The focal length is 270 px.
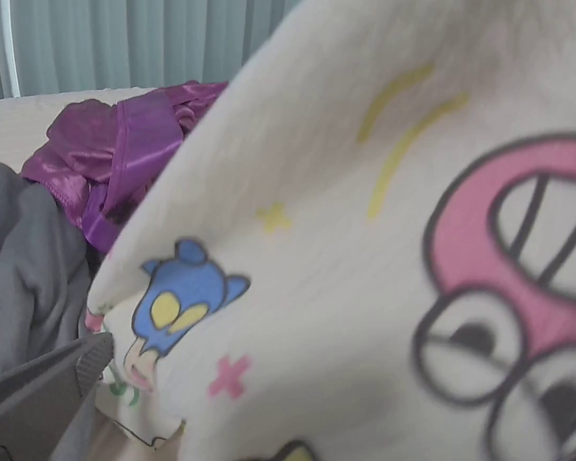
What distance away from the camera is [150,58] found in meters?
1.08

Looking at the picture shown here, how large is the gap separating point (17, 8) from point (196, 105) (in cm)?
151.9

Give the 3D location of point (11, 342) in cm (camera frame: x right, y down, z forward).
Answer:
(-9.4, 4.4, 6.3)

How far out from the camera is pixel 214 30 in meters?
1.13

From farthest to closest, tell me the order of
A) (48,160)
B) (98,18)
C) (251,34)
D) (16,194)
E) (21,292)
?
(251,34) > (98,18) > (48,160) > (16,194) > (21,292)

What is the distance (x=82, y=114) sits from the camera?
0.588 feet

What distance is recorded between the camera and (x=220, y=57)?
1.23 meters

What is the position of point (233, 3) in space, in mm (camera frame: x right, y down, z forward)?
(-231, -1136, 1077)

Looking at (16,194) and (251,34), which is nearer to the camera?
(16,194)

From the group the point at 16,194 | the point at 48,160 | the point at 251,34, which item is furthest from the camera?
the point at 251,34

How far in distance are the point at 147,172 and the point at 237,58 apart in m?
1.45

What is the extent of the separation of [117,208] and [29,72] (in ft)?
5.08

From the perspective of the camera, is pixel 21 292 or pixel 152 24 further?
pixel 152 24

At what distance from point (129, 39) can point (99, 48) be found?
0.16 m

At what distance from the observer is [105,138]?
147mm

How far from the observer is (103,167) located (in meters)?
0.14

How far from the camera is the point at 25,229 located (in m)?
0.09

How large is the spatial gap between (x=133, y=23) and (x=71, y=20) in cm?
31.7

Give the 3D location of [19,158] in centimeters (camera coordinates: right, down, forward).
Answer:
(-41.1, -10.3, 28.7)

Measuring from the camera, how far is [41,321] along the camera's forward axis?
0.08m

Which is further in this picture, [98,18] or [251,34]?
[251,34]

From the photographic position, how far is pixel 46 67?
0.86 metres

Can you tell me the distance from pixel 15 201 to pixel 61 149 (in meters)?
0.07
